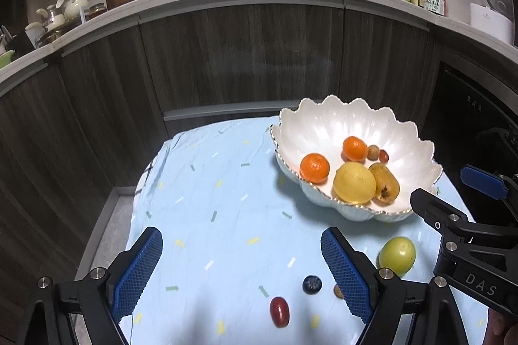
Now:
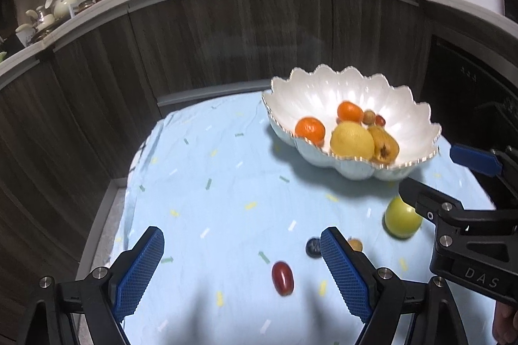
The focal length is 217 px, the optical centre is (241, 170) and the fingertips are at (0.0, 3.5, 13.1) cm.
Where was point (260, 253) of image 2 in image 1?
[259, 287]
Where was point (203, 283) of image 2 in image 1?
[205, 310]
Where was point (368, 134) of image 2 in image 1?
[371, 175]
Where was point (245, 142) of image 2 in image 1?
[251, 173]
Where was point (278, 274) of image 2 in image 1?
[275, 308]
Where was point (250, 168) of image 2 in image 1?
[254, 201]
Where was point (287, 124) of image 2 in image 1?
[293, 159]
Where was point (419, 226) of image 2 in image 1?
[411, 265]
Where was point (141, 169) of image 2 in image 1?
[147, 193]
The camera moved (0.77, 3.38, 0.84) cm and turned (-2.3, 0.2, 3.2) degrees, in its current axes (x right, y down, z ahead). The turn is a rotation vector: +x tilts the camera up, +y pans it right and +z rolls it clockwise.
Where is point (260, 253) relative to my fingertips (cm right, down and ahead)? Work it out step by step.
Same point in image 1: (259, 287)
Lens distortion: too large to triangulate
Depth ≈ 20.9 cm
Right of the camera ≈ 1.9 cm
Down from the camera ≈ 8.5 cm
From the fingertips = (right, down, depth) − fingertips = (1.9, 8.5, 20.9) − (0.0, 3.5, 13.1) = (1.9, 5.0, 7.8) cm
Between the fingers? no
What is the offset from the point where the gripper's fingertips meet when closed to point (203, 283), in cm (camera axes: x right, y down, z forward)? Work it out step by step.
Same point in image 1: (205, 310)
Lens distortion: too large to triangulate
Depth ≈ 18.9 cm
Right of the camera ≈ -3.6 cm
Down from the camera ≈ 11.0 cm
From the fingertips = (right, down, depth) − fingertips = (-3.6, 11.0, 18.9) − (0.0, 3.5, 13.1) = (-3.6, 7.5, 5.8) cm
Between the fingers? no
